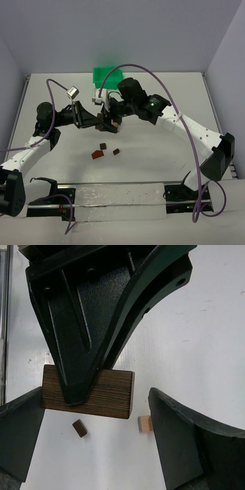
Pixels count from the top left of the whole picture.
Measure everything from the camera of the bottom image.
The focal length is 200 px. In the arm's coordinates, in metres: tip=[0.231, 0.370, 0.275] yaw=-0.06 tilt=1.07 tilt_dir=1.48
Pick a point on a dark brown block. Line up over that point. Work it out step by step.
Dark brown block: pixel (110, 393)
Where the gripper would land: (96, 391)
Gap right in the image ≈ 0.008 m
Gap up in the image ≈ -0.003 m
Image right, in the arm's axes = (cos(yaw), sin(yaw)) = (cos(-0.06), sin(-0.06)) = (0.998, -0.060)
Image up, in the arm's axes = (-sin(yaw), cos(yaw)) = (0.060, 0.998)
Move = gap right × image right + gap up × image up = 0.008 × (0.998, -0.060) + (-0.003) × (0.060, 0.998) = (0.008, -0.003) m
Goal = tip + move = (0.231, 0.370) + (0.008, -0.003) = (0.239, 0.367) m
Length of the move = √(0.008² + (-0.003)²) = 0.009 m
Already lined up (within 0.02 m)? 0.009 < 0.02, so yes
